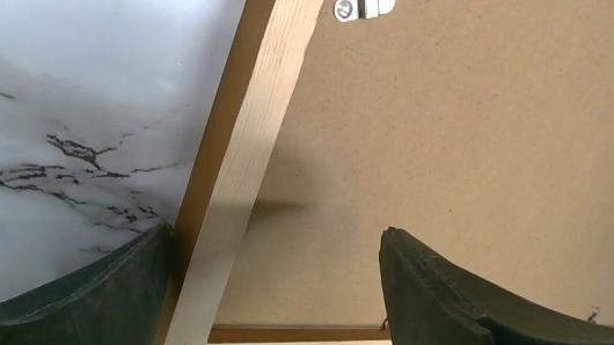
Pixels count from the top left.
To bring the tool in line with the small metal clip, nudge it right.
Only counting the approach direction, the small metal clip is forward of the fingertip plane by 6 cm.
The fingertips would draw even with the brown backing board at pixel column 487, row 119 after a forward move of 7 cm.
In this image, the brown backing board at pixel column 487, row 119 sits on the gripper's right.
